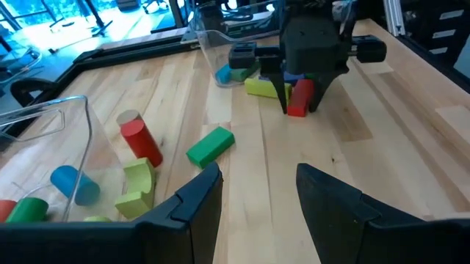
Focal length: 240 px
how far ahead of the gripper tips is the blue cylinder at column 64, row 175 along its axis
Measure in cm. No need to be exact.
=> Close to 15 centimetres.
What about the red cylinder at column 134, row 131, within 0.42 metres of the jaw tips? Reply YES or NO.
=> YES
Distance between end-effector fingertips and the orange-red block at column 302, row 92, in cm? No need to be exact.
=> The orange-red block at column 302, row 92 is 27 centimetres away.
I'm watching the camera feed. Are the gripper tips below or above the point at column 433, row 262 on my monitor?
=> The gripper tips appear above the point at column 433, row 262 in the photo.
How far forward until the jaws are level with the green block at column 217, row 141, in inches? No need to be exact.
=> Roughly 7 inches ahead of the tips.
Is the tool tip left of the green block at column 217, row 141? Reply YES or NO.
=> NO
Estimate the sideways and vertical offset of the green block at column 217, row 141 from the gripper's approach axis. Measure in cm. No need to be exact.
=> The in-plane displacement from the gripper axis to the green block at column 217, row 141 amounts to 4 centimetres left and 6 centimetres down.
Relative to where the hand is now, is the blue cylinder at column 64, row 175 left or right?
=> Left, I think.
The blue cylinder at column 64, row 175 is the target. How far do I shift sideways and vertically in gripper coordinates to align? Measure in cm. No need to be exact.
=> The gripper should go 22 centimetres left and 9 centimetres down.
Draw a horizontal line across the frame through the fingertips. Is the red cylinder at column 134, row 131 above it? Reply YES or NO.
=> YES.
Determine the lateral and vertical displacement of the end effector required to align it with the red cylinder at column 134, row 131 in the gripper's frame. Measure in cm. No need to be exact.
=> Aligning the claw with the red cylinder at column 134, row 131 in the end effector's frame takes 13 centimetres left and 4 centimetres down.
